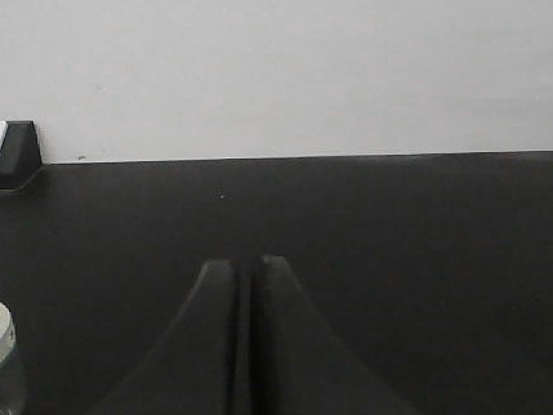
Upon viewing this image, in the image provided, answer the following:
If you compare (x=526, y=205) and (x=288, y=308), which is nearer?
(x=288, y=308)

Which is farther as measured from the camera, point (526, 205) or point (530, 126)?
point (530, 126)

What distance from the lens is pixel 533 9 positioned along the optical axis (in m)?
0.803

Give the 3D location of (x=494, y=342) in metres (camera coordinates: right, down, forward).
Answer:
(0.171, 0.105, 0.525)

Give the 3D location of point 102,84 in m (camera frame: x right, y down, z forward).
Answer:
(-0.241, -0.171, 0.858)

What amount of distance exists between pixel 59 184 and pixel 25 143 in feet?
0.278

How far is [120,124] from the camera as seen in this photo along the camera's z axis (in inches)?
34.82

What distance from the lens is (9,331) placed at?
1.419ft

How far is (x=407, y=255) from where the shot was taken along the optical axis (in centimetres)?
64.8

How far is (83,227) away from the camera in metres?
0.728

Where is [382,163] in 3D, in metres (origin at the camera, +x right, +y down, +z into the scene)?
(0.143, -0.061, 0.864)

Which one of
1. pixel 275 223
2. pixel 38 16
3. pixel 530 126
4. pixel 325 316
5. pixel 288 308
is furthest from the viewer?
pixel 530 126

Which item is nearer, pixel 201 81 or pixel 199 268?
pixel 199 268

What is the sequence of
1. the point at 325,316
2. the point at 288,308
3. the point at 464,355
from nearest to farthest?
the point at 288,308
the point at 464,355
the point at 325,316

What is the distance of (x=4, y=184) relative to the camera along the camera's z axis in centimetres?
83.1

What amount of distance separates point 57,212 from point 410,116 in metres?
0.481

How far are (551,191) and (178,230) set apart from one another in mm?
441

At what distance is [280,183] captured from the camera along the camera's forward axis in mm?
816

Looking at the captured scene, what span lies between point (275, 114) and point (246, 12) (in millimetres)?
146

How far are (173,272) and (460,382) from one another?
11.18 inches

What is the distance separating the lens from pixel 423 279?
1.998ft

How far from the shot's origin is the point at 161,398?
0.077 metres

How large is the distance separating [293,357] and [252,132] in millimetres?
809
